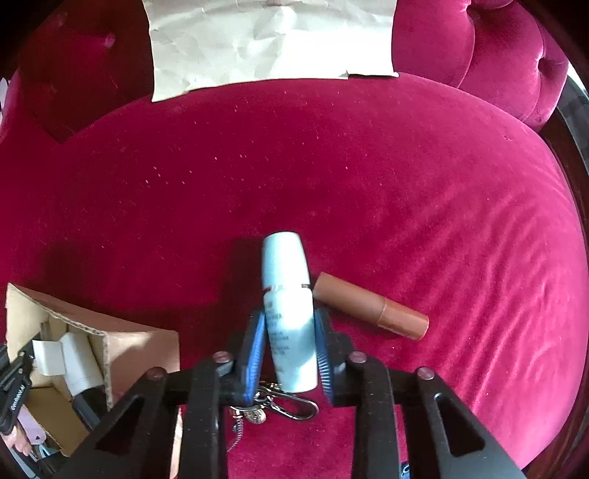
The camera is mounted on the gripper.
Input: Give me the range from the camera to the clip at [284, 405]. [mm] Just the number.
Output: 119
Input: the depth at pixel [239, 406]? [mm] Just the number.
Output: 64
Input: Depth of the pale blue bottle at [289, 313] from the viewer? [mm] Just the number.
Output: 111
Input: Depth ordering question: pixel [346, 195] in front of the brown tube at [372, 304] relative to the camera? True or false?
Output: false
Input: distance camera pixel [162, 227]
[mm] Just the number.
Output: 154
